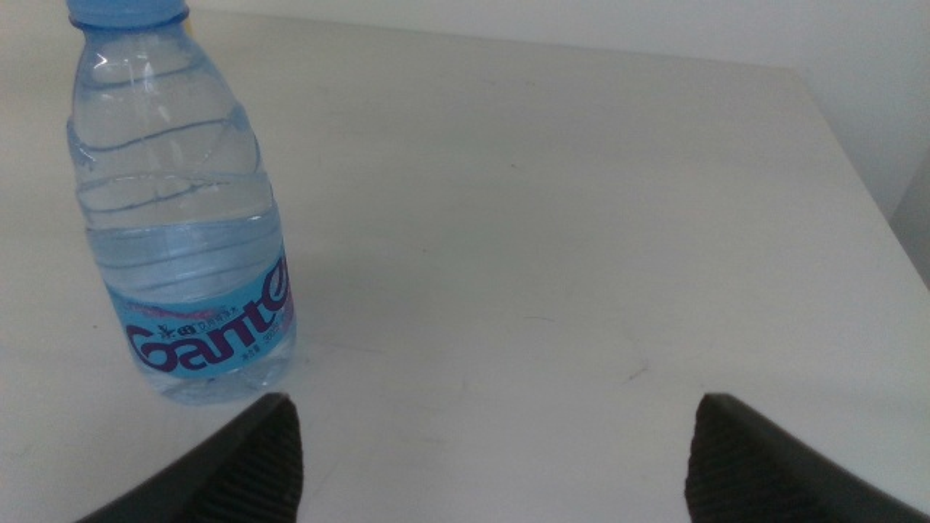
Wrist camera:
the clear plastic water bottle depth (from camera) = 20.8 centimetres.
